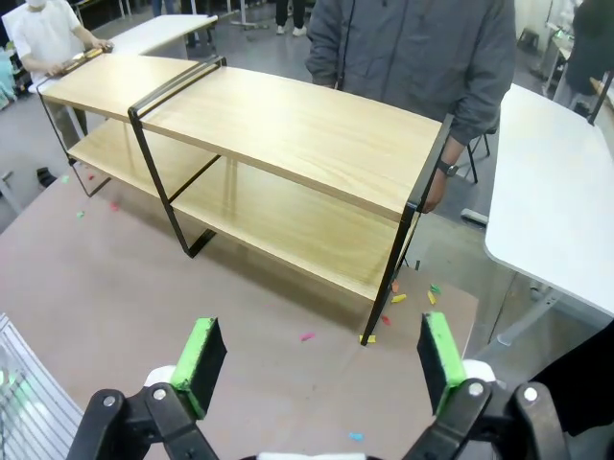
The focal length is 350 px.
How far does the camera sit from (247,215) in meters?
0.582

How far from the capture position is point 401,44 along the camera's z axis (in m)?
0.608

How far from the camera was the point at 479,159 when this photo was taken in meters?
2.246

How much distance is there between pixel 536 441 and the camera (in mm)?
61

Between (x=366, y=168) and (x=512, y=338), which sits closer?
(x=366, y=168)

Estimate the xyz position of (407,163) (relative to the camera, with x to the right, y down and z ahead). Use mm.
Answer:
(116, -86, 387)

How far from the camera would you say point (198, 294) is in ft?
2.176

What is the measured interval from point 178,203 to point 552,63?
4.601 metres

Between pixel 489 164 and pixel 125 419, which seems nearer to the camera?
pixel 125 419

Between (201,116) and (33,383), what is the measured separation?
63.2cm

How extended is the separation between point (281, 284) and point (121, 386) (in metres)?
0.374

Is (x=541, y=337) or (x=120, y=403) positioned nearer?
(x=120, y=403)

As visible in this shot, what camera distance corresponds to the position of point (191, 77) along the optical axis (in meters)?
0.515

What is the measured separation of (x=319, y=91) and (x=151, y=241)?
50.9 centimetres

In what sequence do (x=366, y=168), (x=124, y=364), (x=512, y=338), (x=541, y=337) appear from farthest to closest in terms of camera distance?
1. (x=541, y=337)
2. (x=512, y=338)
3. (x=124, y=364)
4. (x=366, y=168)

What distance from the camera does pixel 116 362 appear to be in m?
0.561

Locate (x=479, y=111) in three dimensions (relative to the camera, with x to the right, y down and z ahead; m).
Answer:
(0.346, -0.253, 0.610)

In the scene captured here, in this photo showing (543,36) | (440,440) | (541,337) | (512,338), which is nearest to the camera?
(440,440)

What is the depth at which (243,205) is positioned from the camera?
1.959ft

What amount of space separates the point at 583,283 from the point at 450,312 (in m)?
0.426

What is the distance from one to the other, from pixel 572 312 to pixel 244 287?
5.592 ft

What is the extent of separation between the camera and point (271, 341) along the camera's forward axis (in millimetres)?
605

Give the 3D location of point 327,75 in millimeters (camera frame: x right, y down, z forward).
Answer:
(46, -376, 748)
